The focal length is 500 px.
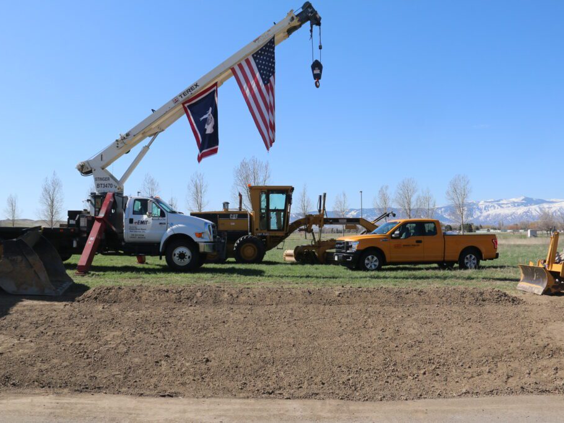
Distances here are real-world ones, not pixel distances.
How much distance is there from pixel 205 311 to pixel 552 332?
5719mm

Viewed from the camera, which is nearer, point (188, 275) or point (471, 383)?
point (471, 383)

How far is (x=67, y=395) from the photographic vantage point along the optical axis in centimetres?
600

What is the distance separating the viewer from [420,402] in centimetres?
614

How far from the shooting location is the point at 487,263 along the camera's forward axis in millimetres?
20341

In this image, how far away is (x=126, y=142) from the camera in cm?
1765

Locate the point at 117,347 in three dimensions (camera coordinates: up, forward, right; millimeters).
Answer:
(-1959, 7126, -2369)

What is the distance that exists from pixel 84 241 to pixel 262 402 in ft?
39.7

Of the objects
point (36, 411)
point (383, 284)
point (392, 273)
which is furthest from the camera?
point (392, 273)

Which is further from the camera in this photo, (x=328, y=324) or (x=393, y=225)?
(x=393, y=225)

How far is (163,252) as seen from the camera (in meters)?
15.8

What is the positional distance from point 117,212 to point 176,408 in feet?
40.9

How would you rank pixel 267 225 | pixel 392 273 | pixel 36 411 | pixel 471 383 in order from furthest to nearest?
pixel 267 225 > pixel 392 273 > pixel 471 383 > pixel 36 411

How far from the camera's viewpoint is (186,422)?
5.35m

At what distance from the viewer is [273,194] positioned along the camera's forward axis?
20622 mm

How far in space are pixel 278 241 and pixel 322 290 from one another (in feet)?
35.7

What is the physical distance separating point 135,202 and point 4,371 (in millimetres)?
10135

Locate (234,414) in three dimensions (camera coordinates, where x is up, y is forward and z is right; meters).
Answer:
(-2.29, 5.62, -0.54)

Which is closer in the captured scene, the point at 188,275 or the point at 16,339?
the point at 16,339

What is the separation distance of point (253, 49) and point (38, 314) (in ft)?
39.2

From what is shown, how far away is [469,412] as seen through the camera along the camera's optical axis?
19.1 ft

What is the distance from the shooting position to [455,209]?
77.9m

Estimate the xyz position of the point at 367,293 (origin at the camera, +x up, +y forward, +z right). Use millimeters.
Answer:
(-1617, 9892, 1689)
